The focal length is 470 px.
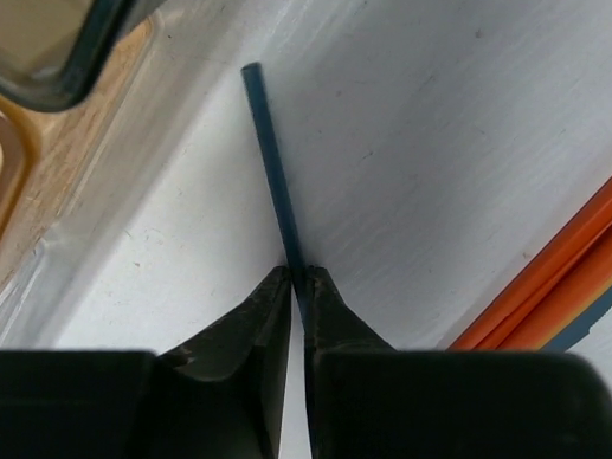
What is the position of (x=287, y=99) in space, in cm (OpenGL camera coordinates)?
(-0.5, 3.2, -11.5)

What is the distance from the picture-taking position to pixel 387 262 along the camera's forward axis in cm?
14.5

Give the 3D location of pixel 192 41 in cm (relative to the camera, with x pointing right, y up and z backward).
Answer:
(-2.6, 4.4, -10.7)

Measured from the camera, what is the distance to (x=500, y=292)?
153 mm

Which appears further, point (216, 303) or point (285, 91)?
point (216, 303)

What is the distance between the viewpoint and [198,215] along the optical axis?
0.447ft

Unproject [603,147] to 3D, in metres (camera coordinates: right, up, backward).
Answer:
(0.079, 0.022, -0.121)

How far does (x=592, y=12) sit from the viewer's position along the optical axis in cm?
10.1

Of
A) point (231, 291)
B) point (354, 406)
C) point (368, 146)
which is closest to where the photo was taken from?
point (354, 406)

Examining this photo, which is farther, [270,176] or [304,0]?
[270,176]

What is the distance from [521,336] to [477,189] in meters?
0.058

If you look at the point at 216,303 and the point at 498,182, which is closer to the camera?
the point at 498,182

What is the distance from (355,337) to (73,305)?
0.114 m

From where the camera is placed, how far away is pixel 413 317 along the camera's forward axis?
159 mm

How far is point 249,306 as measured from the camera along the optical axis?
10.6cm

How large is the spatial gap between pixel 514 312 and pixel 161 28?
0.438ft

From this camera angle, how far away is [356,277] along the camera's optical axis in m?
0.149

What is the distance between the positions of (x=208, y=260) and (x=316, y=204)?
4.0 centimetres

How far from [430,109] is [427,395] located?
96 millimetres

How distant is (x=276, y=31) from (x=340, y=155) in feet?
0.115

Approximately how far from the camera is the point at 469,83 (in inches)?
4.39

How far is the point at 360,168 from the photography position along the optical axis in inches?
4.97

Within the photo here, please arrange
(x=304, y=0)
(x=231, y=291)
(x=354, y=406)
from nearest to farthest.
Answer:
(x=354, y=406) → (x=304, y=0) → (x=231, y=291)
